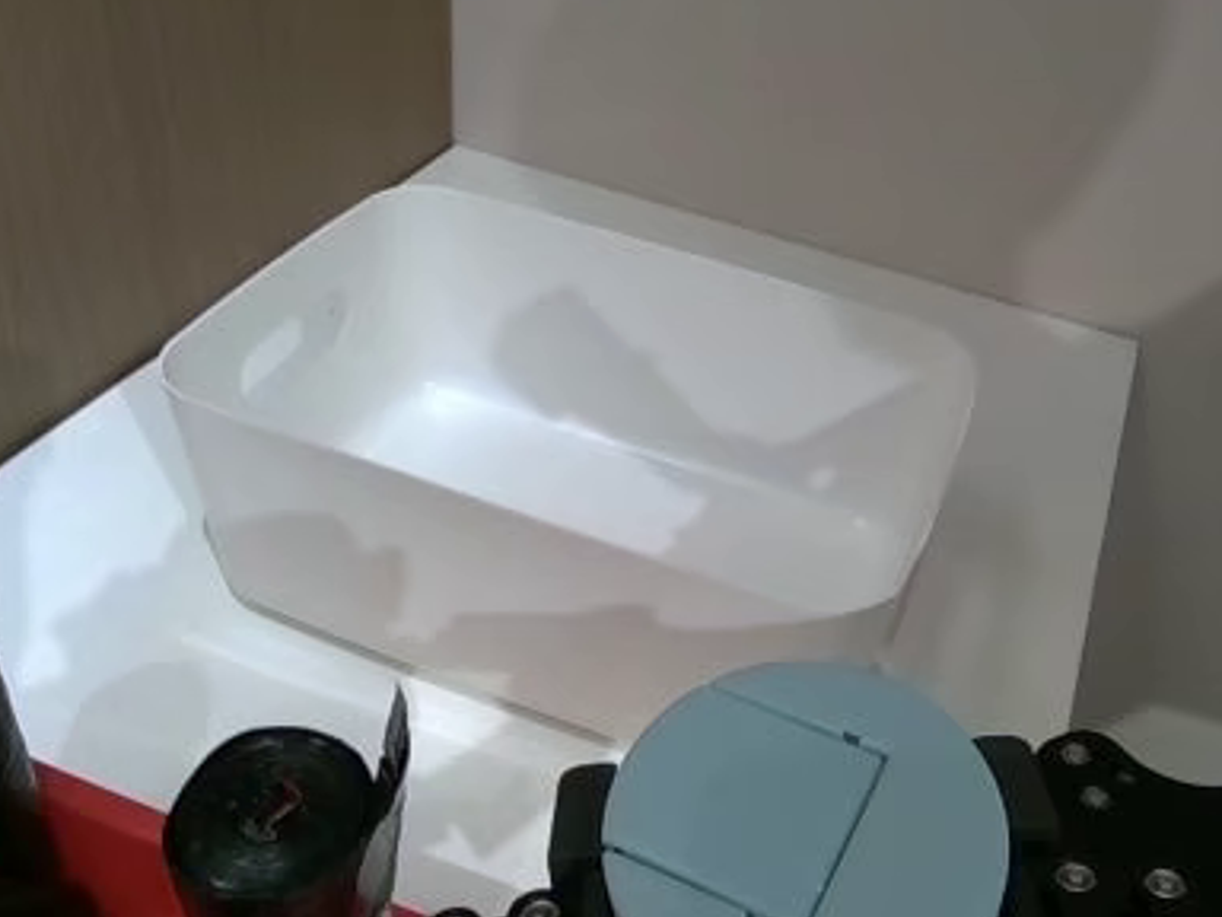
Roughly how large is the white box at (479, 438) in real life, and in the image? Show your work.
True size ≈ 33.3 cm
Edge pixels: (174, 342), (908, 574)
Size in pixels = √((908 − 174)² + (574 − 342)²) = 770 px
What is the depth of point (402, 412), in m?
0.646
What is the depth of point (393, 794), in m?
0.289
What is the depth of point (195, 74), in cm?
62.9
